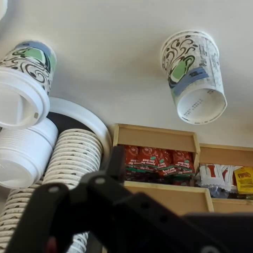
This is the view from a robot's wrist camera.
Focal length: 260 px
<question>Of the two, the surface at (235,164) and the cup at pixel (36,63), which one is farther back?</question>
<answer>The surface at (235,164), by depth.</answer>
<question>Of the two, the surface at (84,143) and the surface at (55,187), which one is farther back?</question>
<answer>The surface at (84,143), by depth.</answer>
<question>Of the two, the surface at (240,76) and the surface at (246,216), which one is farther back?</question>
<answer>The surface at (240,76), by depth.</answer>
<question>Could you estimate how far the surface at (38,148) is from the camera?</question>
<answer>About 17.1 in.</answer>
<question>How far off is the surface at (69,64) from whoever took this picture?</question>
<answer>That's 16.5 in.</answer>
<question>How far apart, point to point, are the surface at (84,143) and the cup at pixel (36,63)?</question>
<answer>I'd say 6.9 in.</answer>
